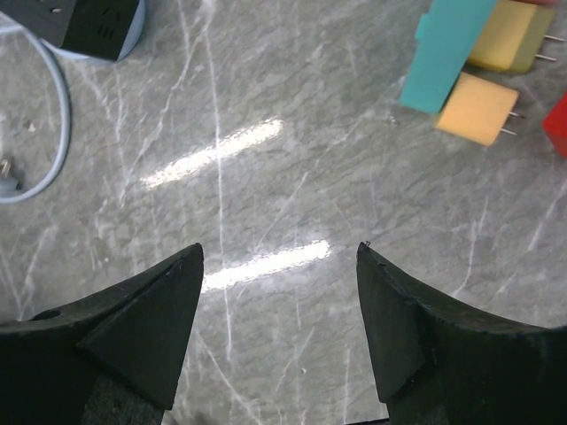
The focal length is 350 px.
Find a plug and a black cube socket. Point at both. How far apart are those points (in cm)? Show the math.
Plug: pixel (479, 105), depth ≈ 24.6 cm
Black cube socket: pixel (85, 27), depth ≈ 24.7 cm
Offset across the image ≈ 28.8 cm
Depth offset = 24.7 - 24.6 = 0.1 cm
Total distance = sqrt(offset across the image^2 + depth offset^2) = sqrt(28.8^2 + 0.1^2) = 28.8 cm
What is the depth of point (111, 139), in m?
0.347
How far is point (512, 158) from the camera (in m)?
0.274
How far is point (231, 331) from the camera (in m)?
0.370
